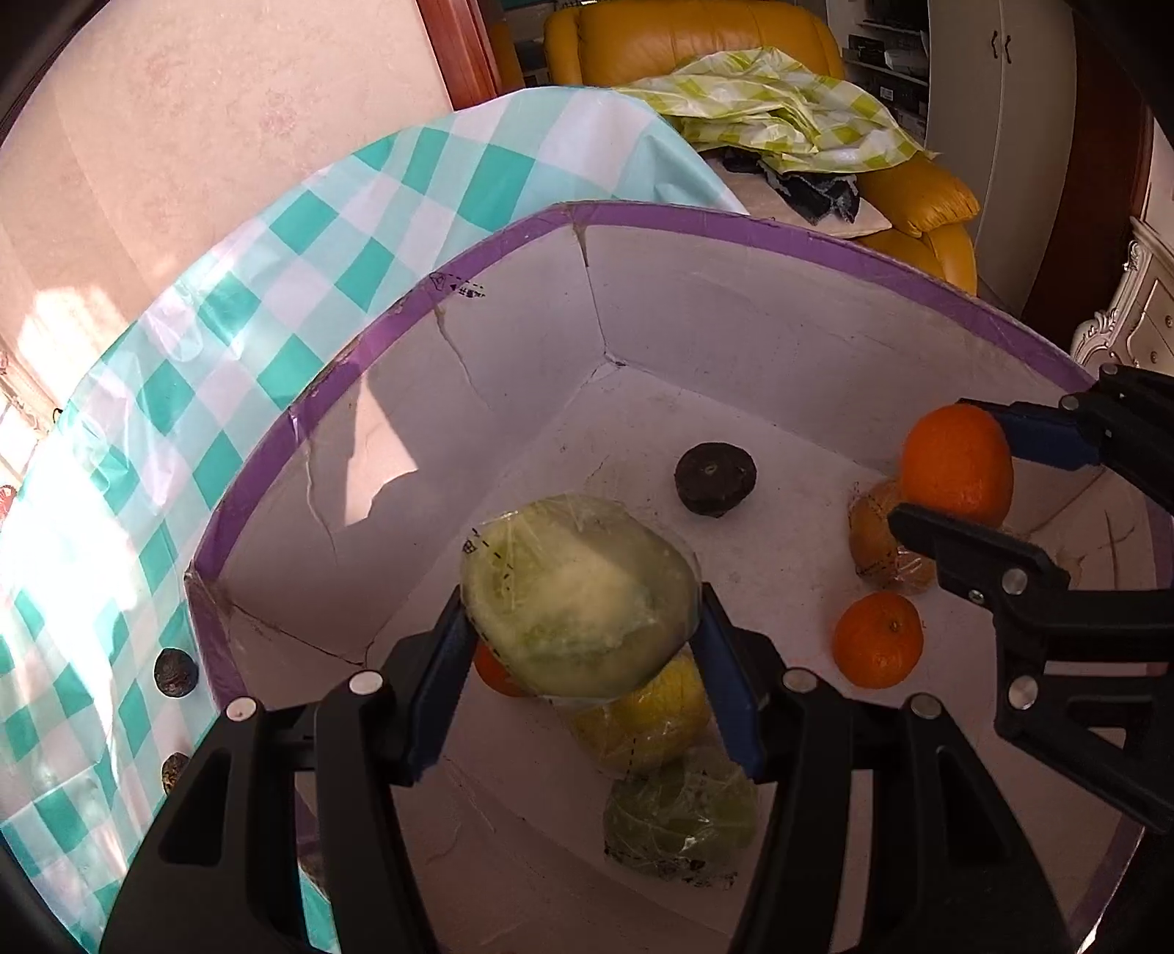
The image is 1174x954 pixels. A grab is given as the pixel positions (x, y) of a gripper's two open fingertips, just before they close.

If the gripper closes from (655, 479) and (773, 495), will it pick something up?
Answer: Yes

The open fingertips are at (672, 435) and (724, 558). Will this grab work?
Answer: Yes

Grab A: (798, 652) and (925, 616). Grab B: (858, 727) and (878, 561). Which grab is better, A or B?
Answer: A

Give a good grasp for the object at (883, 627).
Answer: [[842, 586], [894, 710]]

